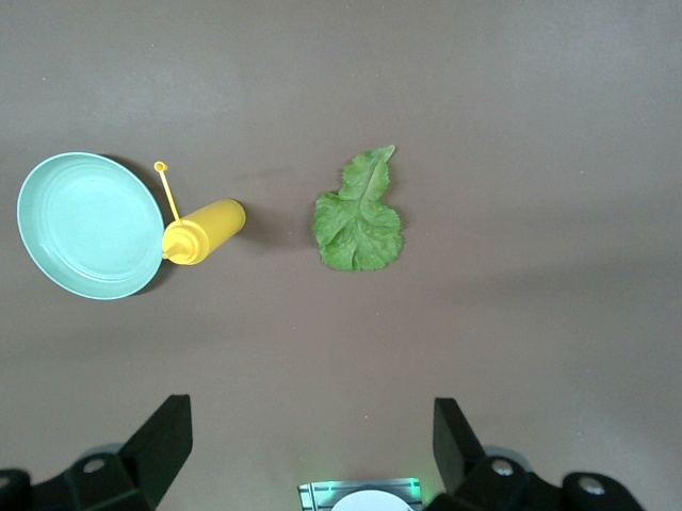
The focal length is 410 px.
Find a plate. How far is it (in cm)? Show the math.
Location: (88, 217)
Opposite edges: (34, 169), (147, 282)
Apparent span = sqrt((147 - 34)^2 + (282 - 169)^2) = 160 px
Real span: about 20.1 cm
Depth = focal length * real span / apparent span = 410 * 20.1 / 160 = 51.5 cm
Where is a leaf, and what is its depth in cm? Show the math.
Location: (356, 229)
Opposite edges: (352, 161), (361, 270)
Apparent span = sqrt((361 - 352)^2 + (270 - 161)^2) = 109 px
Real span: about 14.3 cm
Depth = focal length * real span / apparent span = 410 * 14.3 / 109 = 53.8 cm
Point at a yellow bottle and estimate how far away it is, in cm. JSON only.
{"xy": [195, 234], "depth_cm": 40.7}
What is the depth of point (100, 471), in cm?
10.3
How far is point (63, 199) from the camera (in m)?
0.548
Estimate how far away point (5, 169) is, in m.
0.549
